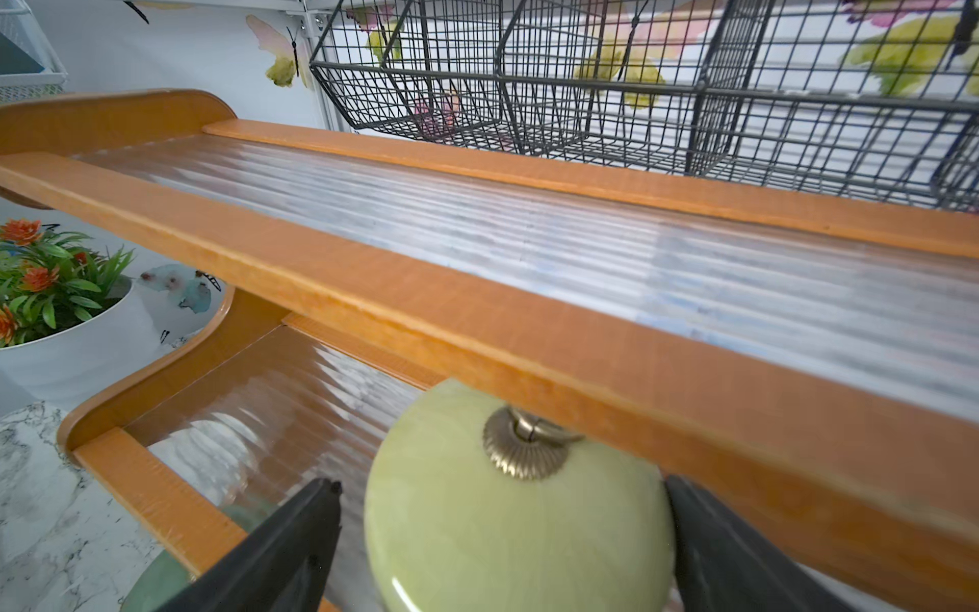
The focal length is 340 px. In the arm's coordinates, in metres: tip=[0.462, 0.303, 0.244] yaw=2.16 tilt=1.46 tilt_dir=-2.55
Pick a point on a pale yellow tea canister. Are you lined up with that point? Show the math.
Pale yellow tea canister: pixel (509, 530)
Spot straight below the gripper: (494, 499)
Offset right in the image ≈ 0.002 m
Offset up in the image ≈ -0.016 m
Image right, in the arm's axes = (cos(yaw), sin(yaw)) = (cos(2.16), sin(2.16)) = (-0.556, 0.831)
Image up, in the arm's axes = (-sin(yaw), cos(yaw)) = (-0.831, -0.556)
Move = offset right · image right + offset up · image up = 0.002 · (-0.556, 0.831) + (-0.016) · (-0.831, -0.556) = (0.012, 0.011) m
Goal = tip + move = (0.462, 0.303) + (0.012, 0.011) = (0.474, 0.314) m
Distance to move = √(0.012² + 0.011²) = 0.016 m
Lined up (within 0.02 m)? 0.016 < 0.02, so yes
